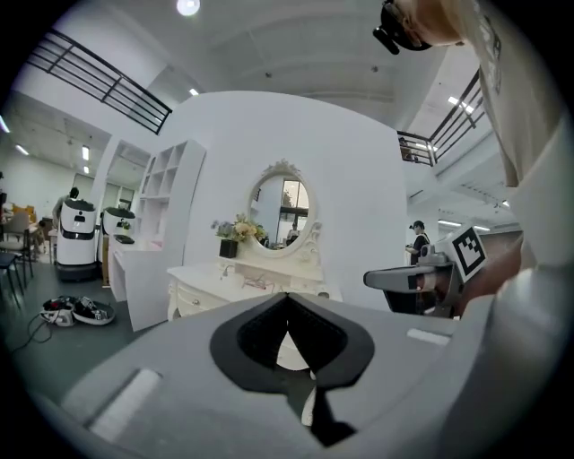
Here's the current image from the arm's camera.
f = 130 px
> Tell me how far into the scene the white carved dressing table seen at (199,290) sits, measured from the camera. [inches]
Maybe 22.6 in.
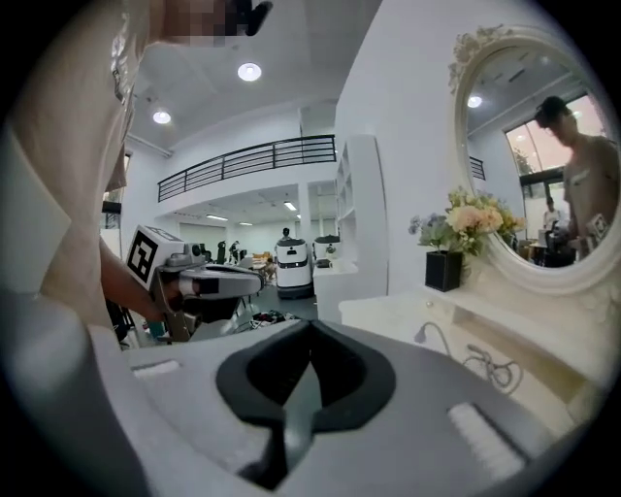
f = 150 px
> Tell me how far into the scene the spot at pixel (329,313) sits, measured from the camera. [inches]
Maybe 47.4 in.
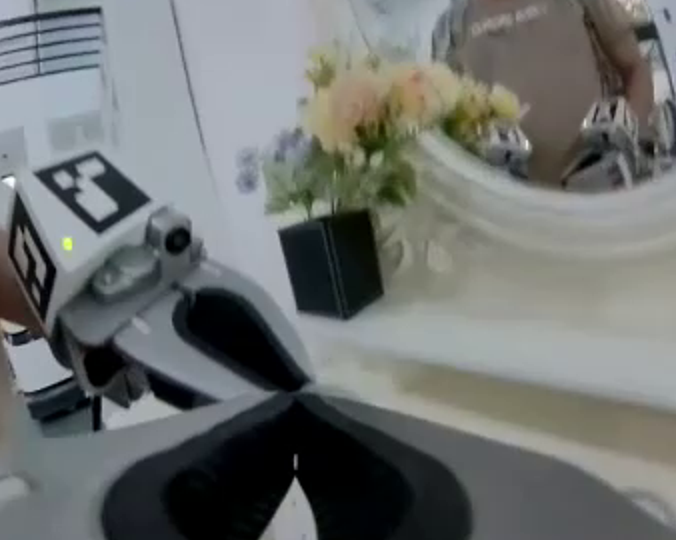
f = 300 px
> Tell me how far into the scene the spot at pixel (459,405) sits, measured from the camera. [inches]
Maybe 11.7 in.
